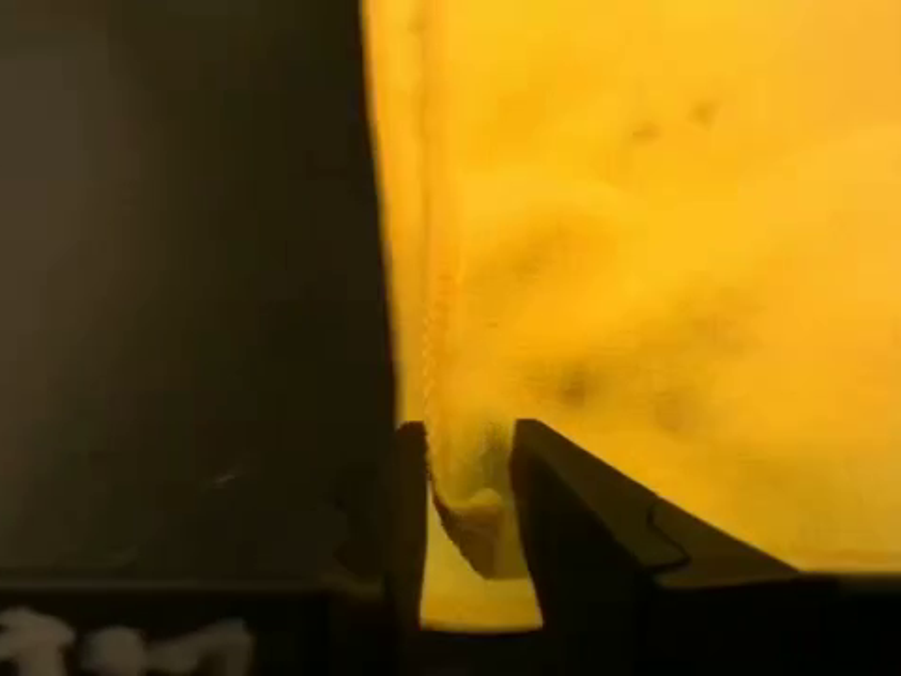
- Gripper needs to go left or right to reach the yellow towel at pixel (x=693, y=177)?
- right
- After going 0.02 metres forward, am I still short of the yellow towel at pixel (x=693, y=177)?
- yes
